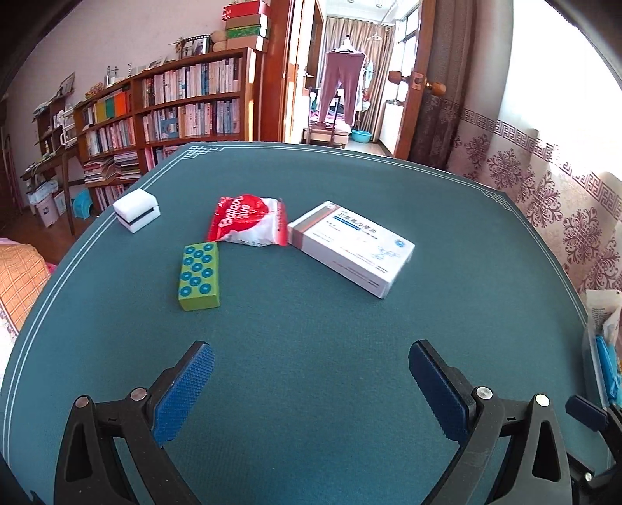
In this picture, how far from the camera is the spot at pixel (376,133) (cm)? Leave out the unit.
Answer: 367.9
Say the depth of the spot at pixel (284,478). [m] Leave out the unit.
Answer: 0.094
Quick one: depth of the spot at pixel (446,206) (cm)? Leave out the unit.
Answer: 32.3
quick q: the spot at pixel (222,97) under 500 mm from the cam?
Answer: no
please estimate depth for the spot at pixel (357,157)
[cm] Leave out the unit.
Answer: 41.2
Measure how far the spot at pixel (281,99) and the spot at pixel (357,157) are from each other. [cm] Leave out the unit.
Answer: 109.9
